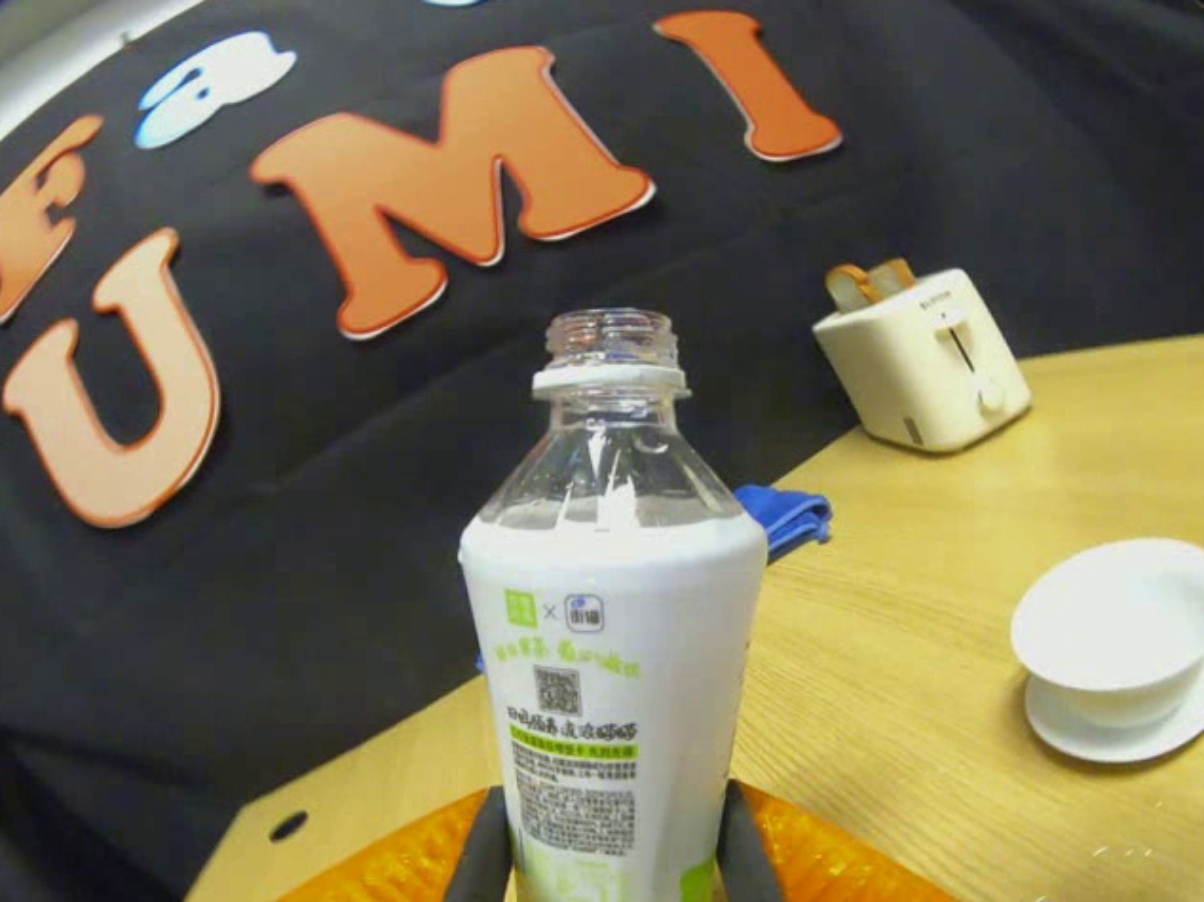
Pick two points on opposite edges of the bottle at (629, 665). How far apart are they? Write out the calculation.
True size ≈ 4.9 cm
Edge pixels: (488, 687), (747, 647)
Size in the image = √((747 - 488)² + (687 - 647)²) = 262 px
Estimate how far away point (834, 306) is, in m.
0.590
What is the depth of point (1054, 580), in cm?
21.2
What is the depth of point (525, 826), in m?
0.120
